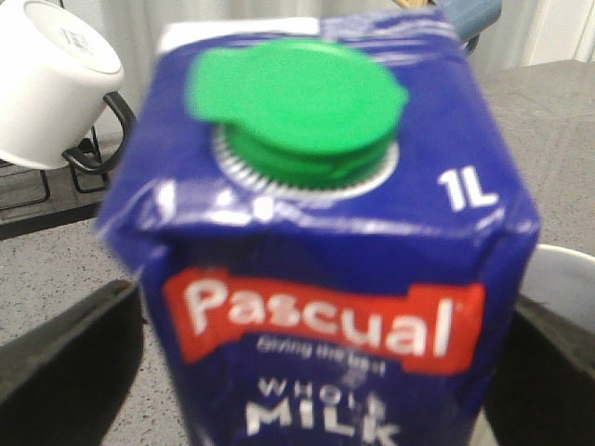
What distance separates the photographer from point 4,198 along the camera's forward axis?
387 mm

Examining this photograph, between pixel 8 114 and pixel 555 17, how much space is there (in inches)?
33.21

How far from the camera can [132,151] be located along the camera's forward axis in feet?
0.24

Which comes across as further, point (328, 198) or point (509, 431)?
point (509, 431)

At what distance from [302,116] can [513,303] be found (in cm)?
4.4

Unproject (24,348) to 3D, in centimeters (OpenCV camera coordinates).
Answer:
(-4.2, 2.2, 7.0)

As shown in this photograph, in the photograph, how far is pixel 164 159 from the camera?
0.07 m

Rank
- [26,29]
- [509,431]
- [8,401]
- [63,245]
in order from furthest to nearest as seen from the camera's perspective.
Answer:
[63,245], [26,29], [509,431], [8,401]

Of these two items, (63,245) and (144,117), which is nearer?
(144,117)

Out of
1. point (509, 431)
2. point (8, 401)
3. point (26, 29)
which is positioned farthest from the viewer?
point (26, 29)

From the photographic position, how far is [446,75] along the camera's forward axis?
0.08 meters

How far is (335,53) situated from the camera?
75 millimetres

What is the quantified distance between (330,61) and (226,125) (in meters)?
0.02

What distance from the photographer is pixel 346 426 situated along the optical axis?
0.08 metres

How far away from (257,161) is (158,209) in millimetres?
16

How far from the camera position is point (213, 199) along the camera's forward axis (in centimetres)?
6.4

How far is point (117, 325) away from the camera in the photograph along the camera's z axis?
87mm

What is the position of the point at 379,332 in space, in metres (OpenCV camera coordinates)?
(0.012, 0.020, 0.069)

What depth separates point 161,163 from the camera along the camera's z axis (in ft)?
0.23

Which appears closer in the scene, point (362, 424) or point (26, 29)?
point (362, 424)

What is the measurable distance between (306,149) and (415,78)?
0.105ft

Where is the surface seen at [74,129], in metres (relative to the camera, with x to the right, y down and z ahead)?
(-0.164, -0.053, 0.337)

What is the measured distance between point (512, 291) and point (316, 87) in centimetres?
4.3
